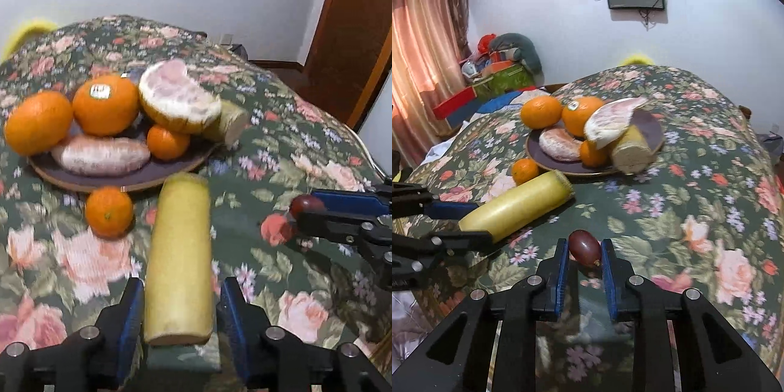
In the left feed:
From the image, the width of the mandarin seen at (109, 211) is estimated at 3.4 cm.
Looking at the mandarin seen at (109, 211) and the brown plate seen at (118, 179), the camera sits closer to the mandarin.
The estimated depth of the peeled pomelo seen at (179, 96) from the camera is 18.4 cm.
